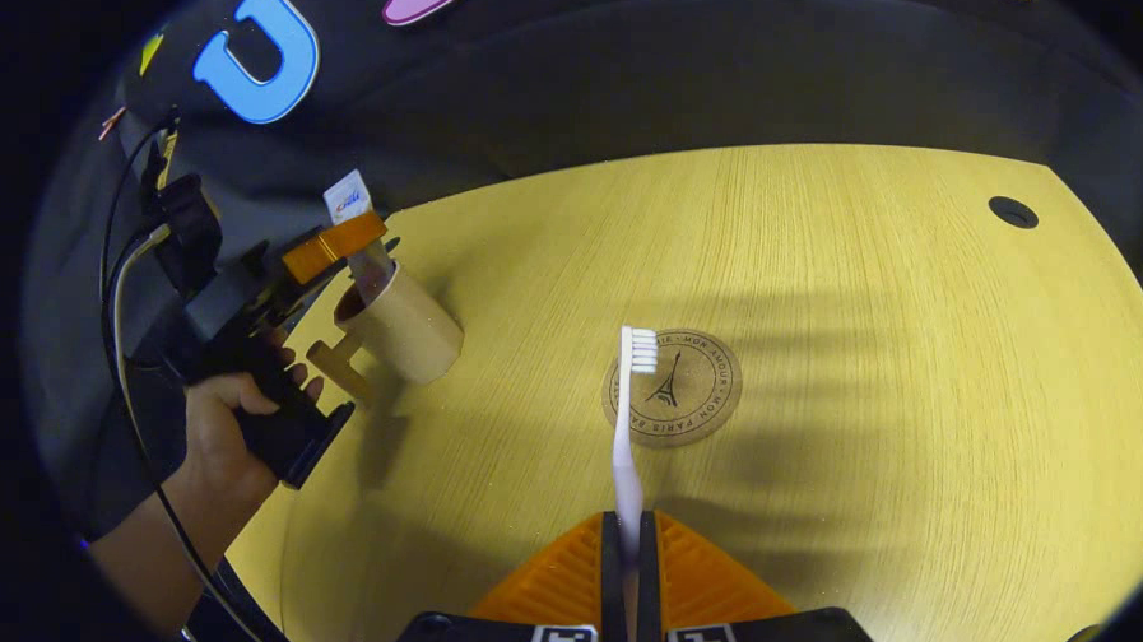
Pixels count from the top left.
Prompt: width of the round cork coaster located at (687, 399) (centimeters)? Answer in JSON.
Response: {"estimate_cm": 6.9}

